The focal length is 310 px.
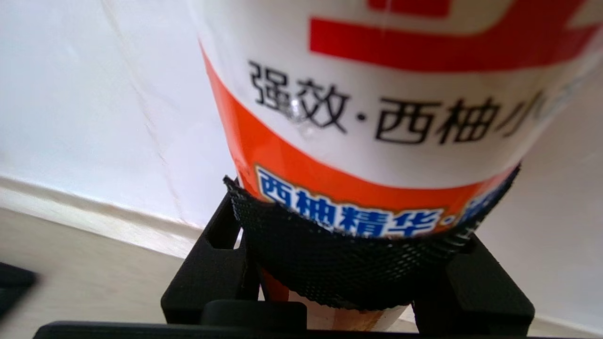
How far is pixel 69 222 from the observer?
1.166ft

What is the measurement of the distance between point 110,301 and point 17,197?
0.192m

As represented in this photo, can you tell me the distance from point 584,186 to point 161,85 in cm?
27.9

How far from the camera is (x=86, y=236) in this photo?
1.154 feet

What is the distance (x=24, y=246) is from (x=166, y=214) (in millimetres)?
167

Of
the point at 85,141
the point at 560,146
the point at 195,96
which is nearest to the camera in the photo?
the point at 560,146

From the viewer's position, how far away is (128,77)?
0.716 ft

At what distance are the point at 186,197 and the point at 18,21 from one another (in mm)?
174

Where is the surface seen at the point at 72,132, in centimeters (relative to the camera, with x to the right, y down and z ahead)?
(-20.9, -3.7, 27.8)

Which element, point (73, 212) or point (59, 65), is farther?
point (73, 212)

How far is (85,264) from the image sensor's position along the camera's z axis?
324 mm

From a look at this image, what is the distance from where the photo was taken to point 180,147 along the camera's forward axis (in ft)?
0.836

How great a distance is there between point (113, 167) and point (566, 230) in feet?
1.237

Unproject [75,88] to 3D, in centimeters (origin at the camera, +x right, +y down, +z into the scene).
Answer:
(-17.8, -6.6, 23.9)

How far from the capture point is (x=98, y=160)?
0.974 ft

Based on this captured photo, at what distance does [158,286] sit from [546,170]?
13.42 inches

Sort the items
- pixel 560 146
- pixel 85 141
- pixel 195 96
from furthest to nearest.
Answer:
pixel 85 141
pixel 195 96
pixel 560 146

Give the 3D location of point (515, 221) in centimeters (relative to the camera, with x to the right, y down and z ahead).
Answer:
(14.9, 3.4, 21.4)

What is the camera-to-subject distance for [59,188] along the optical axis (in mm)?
351

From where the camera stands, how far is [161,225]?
1.044 ft

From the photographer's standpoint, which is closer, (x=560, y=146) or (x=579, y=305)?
(x=560, y=146)

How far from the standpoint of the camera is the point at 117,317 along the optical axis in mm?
284
